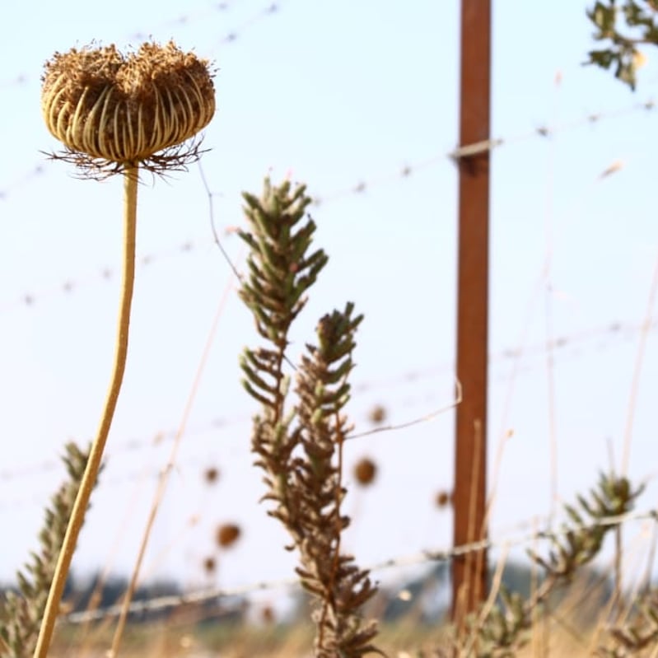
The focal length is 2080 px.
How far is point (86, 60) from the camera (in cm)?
58.2
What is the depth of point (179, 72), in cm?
57.4
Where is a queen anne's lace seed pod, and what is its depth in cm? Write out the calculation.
Location: (127, 105)
Edge pixels: (41, 105), (216, 104)
Size in pixels = √((216 − 41)² + (105 − 104)²) = 175 px
Physical size ≈ 4.8 cm
Depth = focal length × physical size / size in pixels = 2080 × 4.8 / 175 = 57.1 cm
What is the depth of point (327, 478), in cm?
68.6
